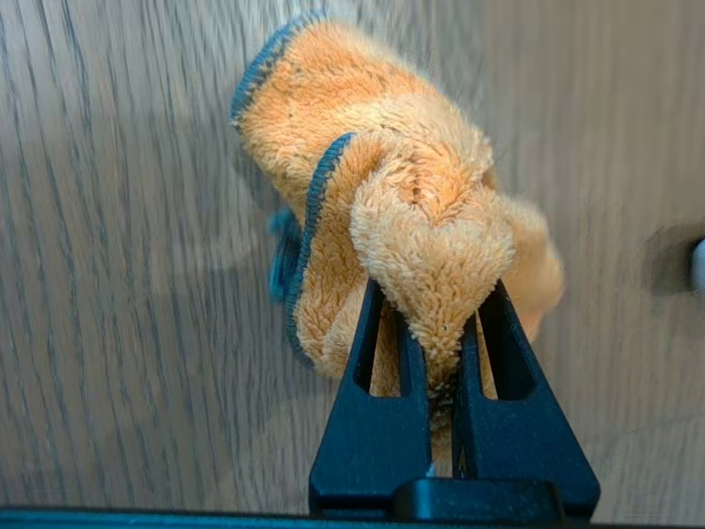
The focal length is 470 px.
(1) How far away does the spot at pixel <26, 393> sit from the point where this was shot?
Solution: It's 183 mm away.
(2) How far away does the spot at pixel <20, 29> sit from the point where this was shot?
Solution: It's 163 mm away.
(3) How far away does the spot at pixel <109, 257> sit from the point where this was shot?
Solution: It's 180 mm away.
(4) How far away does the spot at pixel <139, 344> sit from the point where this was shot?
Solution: It's 188 mm away.
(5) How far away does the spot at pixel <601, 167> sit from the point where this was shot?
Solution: It's 221 mm away.
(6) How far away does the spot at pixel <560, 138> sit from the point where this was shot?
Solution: It's 213 mm away.
